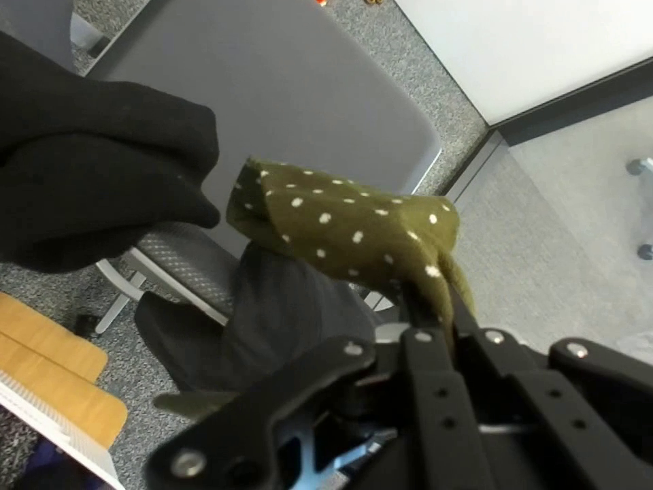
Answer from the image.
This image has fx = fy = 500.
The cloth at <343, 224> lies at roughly 0.5 feet from the camera.
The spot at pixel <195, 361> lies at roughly 0.9 feet from the camera.
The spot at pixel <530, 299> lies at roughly 6.5 feet from the camera.
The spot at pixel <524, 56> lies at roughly 5.3 feet from the camera.
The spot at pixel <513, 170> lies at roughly 6.5 feet from the camera.
